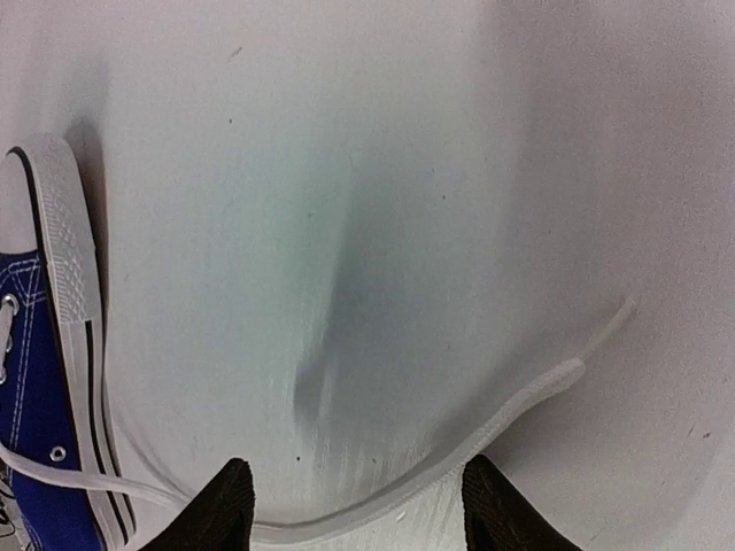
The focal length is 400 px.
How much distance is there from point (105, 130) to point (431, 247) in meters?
0.158

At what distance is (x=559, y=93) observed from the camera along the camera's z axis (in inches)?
3.00

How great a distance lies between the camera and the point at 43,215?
126mm

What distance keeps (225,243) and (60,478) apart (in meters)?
0.146

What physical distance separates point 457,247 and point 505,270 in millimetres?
13

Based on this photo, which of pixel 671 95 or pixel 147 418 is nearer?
pixel 671 95

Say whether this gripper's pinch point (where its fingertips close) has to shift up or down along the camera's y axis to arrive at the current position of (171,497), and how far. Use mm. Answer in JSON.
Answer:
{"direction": "down", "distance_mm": 58}

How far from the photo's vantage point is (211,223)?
0.404ft

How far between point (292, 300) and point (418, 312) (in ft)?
0.123

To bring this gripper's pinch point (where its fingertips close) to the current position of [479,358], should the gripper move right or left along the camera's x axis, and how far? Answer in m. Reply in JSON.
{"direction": "right", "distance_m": 0.027}

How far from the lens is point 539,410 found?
0.284ft

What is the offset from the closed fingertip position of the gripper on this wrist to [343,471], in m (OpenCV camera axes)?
(-0.007, 0.009, 0.019)

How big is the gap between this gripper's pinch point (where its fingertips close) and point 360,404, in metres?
0.020

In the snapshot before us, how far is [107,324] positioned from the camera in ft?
0.529

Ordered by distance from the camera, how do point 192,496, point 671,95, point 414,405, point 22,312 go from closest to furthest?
point 671,95 < point 414,405 < point 22,312 < point 192,496

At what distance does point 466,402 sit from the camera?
3.71 inches

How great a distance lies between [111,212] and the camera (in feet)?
0.492

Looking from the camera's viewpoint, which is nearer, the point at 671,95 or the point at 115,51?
the point at 671,95

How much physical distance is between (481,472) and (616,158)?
0.078 m

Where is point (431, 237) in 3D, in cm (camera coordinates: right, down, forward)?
(1.7, -0.9, 9.4)

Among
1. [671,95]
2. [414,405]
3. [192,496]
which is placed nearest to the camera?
[671,95]

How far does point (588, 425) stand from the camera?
0.081 metres

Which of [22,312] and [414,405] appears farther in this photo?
[22,312]

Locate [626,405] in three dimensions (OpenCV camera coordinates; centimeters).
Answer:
(6.4, 3.1, 7.7)

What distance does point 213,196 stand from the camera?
0.122 metres

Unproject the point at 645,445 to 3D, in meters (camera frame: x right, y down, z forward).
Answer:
(0.072, 0.042, 0.075)

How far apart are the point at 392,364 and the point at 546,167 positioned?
0.204ft
